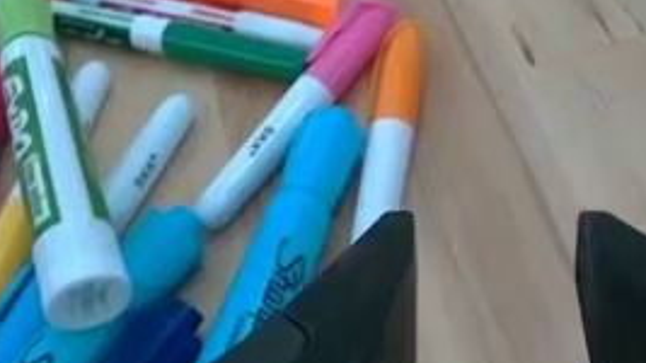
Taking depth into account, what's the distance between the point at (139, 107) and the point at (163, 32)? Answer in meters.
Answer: 0.024 meters
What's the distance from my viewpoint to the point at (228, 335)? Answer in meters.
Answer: 0.184 meters
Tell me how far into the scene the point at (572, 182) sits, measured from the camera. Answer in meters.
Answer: 0.208 meters
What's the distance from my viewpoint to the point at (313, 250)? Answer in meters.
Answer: 0.198 meters
